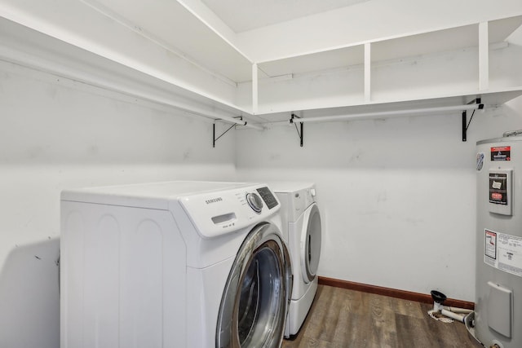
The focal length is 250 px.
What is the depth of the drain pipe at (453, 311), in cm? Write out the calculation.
Edge pixels: (430, 291), (471, 314)
Real size ≈ 34.9 cm
Size in pixels = √((471 − 430)² + (314 − 291)²) = 47 px
Depth = focal length × real size / size in pixels = 250 × 34.9 / 47 = 185.6 cm
